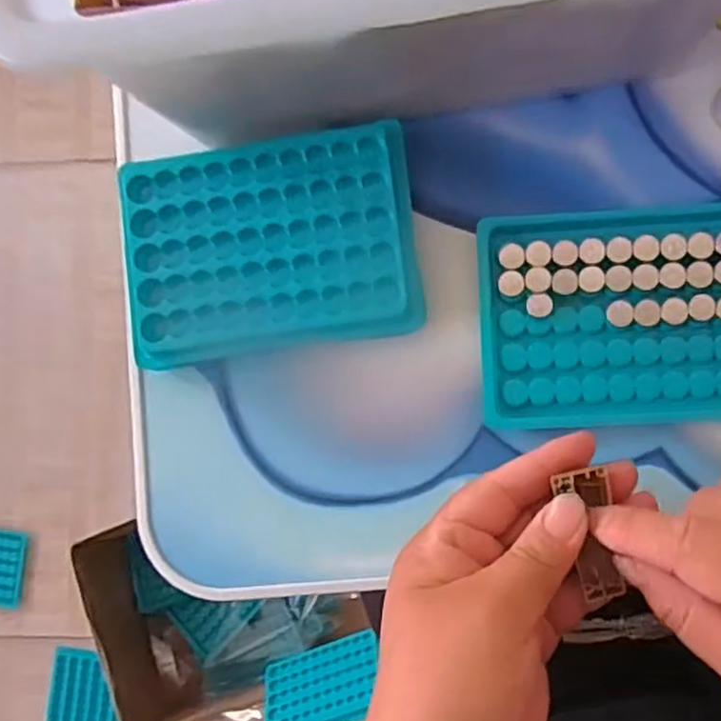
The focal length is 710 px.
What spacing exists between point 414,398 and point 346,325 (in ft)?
0.144

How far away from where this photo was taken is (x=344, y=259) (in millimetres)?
319

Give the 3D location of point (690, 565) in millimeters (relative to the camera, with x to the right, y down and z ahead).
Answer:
(105, 65, 208)

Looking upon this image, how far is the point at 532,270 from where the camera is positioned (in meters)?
0.312

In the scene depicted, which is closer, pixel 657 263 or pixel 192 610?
pixel 657 263

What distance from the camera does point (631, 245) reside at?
0.999 feet

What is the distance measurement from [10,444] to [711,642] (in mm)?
941

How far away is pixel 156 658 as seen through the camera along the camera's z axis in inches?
31.93

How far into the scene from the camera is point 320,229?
32.4cm

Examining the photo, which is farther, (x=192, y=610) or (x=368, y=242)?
(x=192, y=610)

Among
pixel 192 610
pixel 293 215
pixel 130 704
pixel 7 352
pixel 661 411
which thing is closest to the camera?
pixel 661 411

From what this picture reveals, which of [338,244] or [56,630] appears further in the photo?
[56,630]

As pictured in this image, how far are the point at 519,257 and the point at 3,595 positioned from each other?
87.9 cm

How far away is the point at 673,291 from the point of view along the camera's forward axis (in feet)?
0.976

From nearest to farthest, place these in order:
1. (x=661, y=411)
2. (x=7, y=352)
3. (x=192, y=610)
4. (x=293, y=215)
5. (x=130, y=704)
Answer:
(x=661, y=411) < (x=293, y=215) < (x=130, y=704) < (x=192, y=610) < (x=7, y=352)

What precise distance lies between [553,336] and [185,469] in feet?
0.610

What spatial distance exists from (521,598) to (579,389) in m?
0.113

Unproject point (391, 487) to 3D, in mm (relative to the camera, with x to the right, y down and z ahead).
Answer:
(15, 58, 318)

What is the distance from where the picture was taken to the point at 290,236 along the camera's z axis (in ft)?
1.070

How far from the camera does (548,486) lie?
259 mm

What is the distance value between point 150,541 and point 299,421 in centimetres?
9.2

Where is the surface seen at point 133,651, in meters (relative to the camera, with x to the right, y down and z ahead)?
(-0.249, 0.324, 0.787)

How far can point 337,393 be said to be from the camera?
317 millimetres
